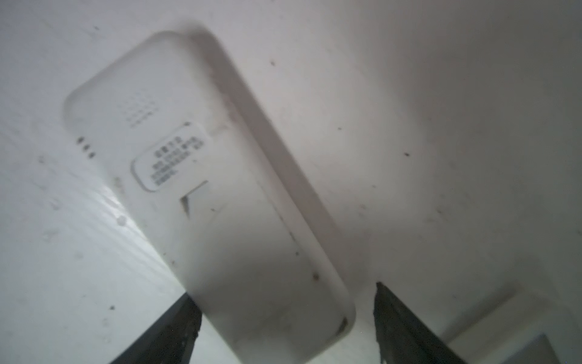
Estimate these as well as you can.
Tell me the gap between the fingertips and the white remote control near [202, 202].
A: 56 mm B: 151 mm C: 92 mm
A
